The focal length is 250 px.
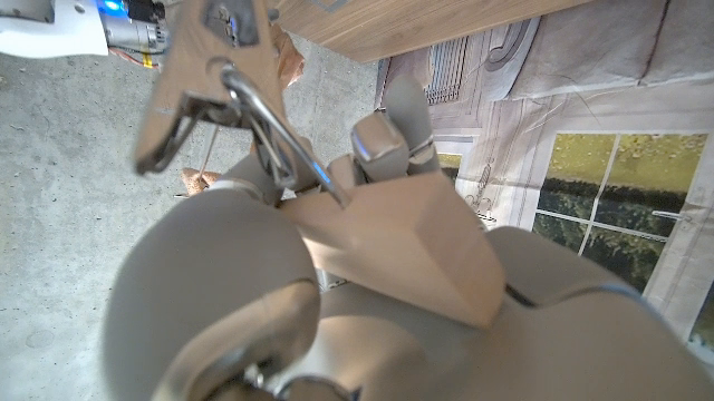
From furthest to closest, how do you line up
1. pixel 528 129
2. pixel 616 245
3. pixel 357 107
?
pixel 357 107
pixel 528 129
pixel 616 245

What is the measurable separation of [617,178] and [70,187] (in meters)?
1.066

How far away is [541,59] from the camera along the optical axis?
457 mm

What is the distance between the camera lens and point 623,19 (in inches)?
14.48

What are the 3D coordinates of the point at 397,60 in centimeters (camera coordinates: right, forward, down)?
(14.0, 75.5, -40.8)

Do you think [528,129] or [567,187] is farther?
[528,129]

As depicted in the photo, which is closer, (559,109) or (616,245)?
(616,245)

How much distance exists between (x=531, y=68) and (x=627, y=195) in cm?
26.0

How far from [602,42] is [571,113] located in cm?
9.8

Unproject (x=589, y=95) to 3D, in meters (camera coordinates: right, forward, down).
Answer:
(0.377, 0.394, -0.162)

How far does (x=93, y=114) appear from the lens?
1.877 feet

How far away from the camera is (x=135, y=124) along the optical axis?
2.026ft

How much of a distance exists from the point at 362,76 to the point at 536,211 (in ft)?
2.298

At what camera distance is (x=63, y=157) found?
56.3 centimetres

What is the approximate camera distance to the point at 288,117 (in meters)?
0.807

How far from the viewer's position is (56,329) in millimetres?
634

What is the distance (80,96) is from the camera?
555mm

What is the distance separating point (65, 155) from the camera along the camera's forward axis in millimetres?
564

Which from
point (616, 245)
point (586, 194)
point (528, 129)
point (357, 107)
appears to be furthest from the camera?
point (357, 107)

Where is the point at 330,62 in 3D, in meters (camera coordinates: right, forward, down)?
(-0.070, 0.832, -0.443)

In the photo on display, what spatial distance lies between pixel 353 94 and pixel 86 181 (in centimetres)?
77.9

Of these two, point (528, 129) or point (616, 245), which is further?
point (528, 129)

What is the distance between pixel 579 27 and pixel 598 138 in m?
0.179
